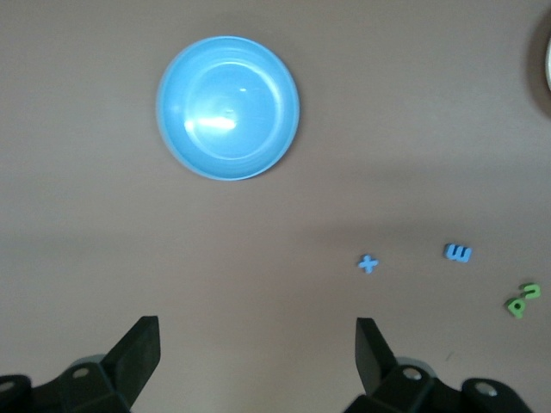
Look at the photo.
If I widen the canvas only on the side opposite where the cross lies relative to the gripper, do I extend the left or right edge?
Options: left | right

left

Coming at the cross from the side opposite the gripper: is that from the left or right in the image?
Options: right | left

right

